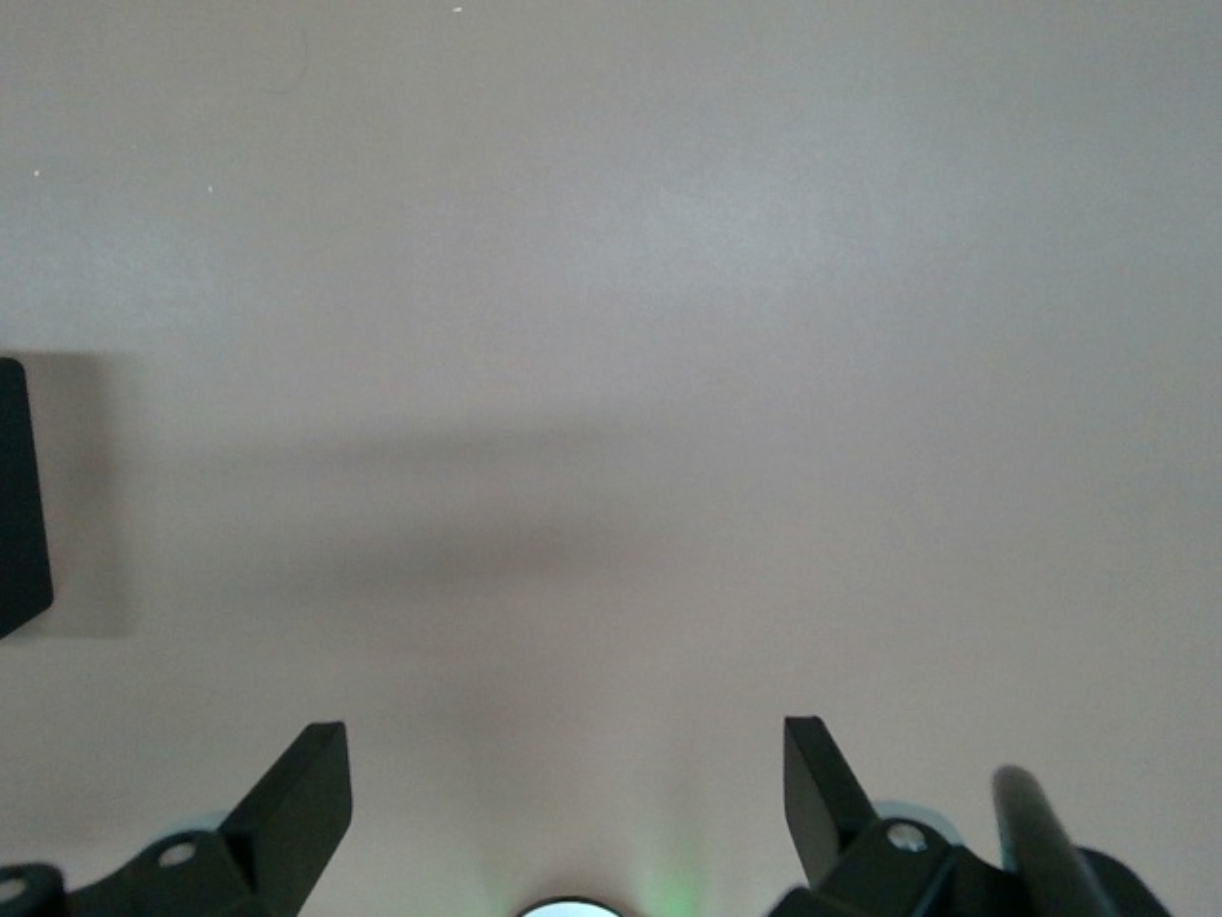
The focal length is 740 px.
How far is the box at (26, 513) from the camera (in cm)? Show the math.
Physical size ≈ 20.2 cm
Edge pixels: (26, 383), (26, 623)
Size in the image = 623 - 383 = 240 px
Depth = focal length × physical size / size in the image = 740 × 20.2 / 240 = 62.3 cm
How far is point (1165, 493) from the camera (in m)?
0.621
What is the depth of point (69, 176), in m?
0.585
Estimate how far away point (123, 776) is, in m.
0.687
